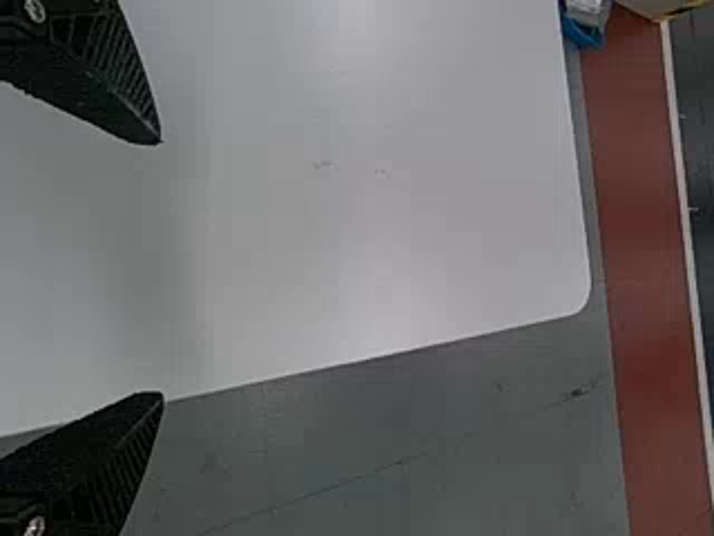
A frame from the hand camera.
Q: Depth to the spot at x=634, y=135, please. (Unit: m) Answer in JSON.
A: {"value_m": 2.351}
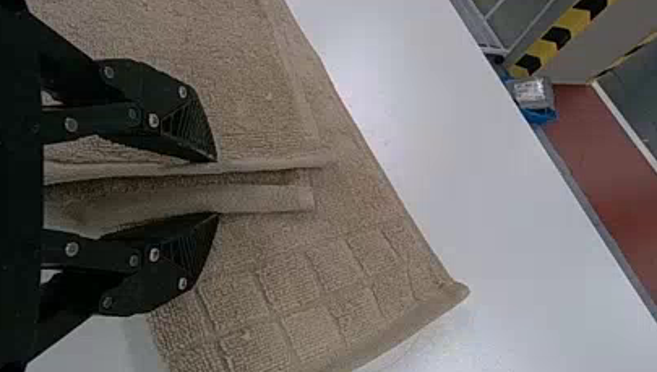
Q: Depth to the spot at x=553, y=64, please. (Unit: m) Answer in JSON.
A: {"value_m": 1.986}
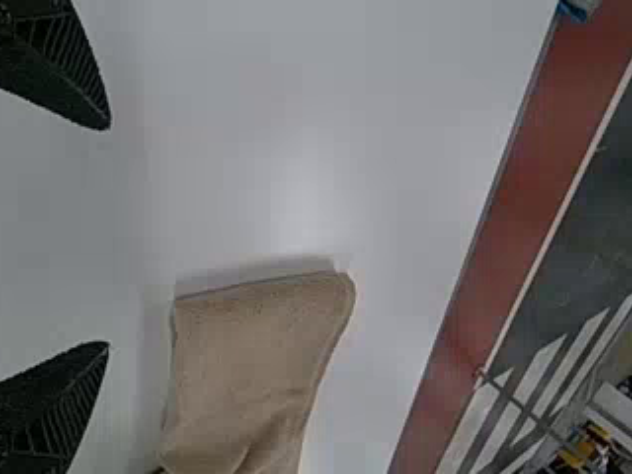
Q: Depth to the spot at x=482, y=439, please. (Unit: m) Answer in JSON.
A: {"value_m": 4.549}
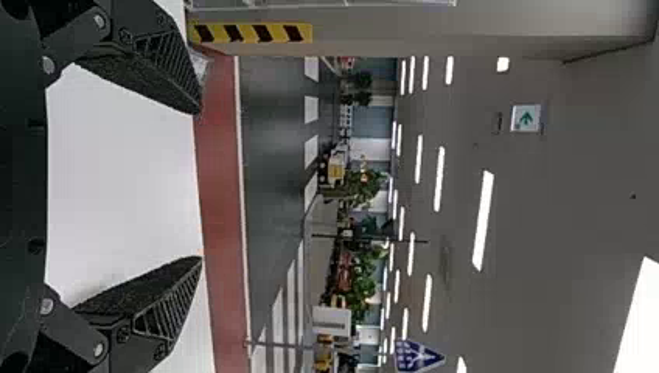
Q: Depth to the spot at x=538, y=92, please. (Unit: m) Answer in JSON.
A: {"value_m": 3.090}
